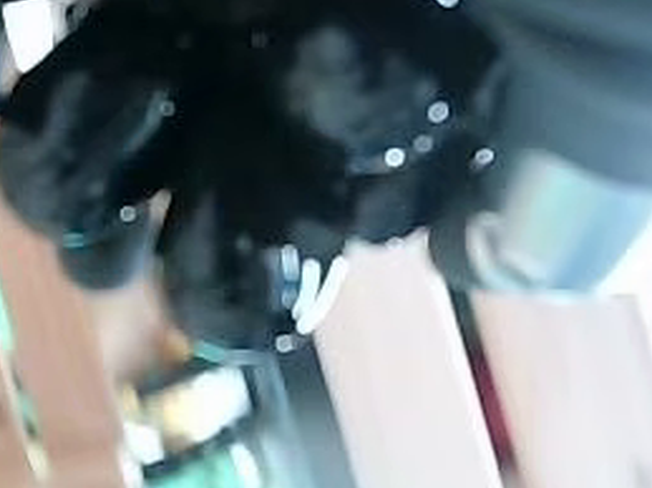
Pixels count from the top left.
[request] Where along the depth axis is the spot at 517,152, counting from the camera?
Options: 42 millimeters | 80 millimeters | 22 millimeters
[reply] 80 millimeters
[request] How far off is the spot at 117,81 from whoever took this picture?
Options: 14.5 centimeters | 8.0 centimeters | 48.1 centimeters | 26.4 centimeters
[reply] 8.0 centimeters
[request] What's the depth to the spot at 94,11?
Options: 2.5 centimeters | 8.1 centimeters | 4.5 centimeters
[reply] 8.1 centimeters
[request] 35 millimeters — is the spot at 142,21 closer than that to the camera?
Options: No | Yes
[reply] No
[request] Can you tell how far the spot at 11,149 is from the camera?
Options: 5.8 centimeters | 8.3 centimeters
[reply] 8.3 centimeters
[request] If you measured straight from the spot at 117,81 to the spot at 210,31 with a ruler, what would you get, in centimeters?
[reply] 1.1 centimeters
